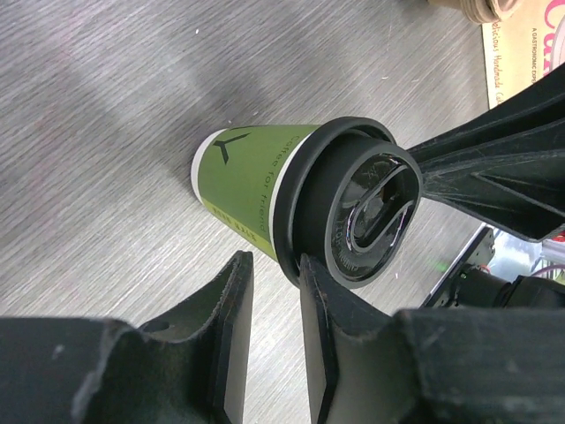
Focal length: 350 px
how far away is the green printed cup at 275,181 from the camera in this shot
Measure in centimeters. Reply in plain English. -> 14 centimeters or so.
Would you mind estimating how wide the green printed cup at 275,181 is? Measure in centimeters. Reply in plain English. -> Maybe 8 centimeters.
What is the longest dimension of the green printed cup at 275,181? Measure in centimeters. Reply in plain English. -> Estimated 11 centimeters.
